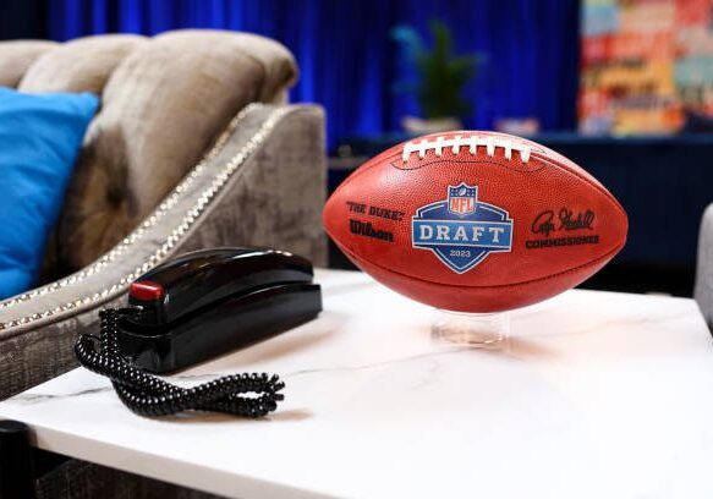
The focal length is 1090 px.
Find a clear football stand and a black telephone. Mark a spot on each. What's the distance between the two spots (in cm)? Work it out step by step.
Clear football stand: at (472, 329), depth ~ 106.1 cm
Black telephone: at (202, 328), depth ~ 98.1 cm
Offset in the image plane ~ 25.1 cm
Depth offset = 106.1 - 98.1 = 8.0 cm
Distance = sqrt(offset in the image plane**2 + depth offset**2) = sqrt(25.1**2 + 8.0**2) = 26.3 cm
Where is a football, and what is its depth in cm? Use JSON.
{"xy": [475, 221], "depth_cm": 97.9}
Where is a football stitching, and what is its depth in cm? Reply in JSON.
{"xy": [467, 144], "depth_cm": 101.2}
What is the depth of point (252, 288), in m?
1.044
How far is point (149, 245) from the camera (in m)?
1.188
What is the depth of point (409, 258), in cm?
100.6
